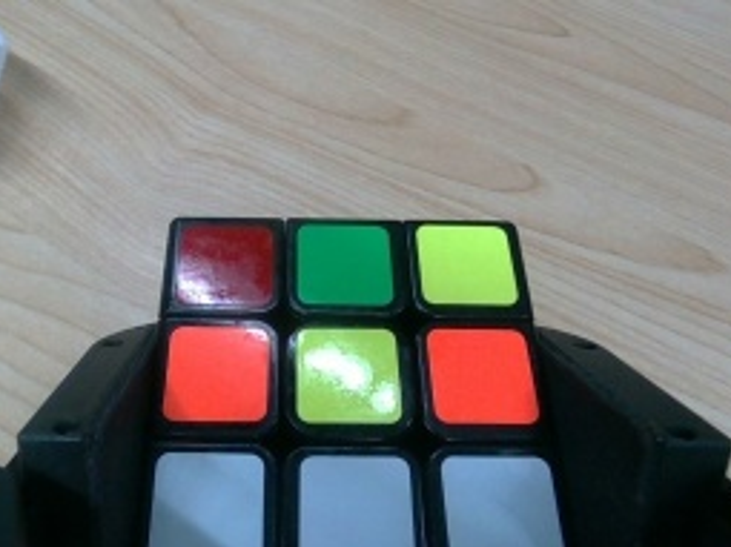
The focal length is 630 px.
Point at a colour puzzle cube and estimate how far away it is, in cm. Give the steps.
Location: (351, 491)
Edges: (156, 412), (546, 412)
Span in pixels = 546 − 156 = 390 px
Real span ≈ 5.4 cm
Distance from the camera = focal length × real span / span in pixels = 630 × 5.4 / 390 = 8.7 cm
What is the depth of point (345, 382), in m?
0.088
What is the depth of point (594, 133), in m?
0.181
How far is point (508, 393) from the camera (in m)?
0.088
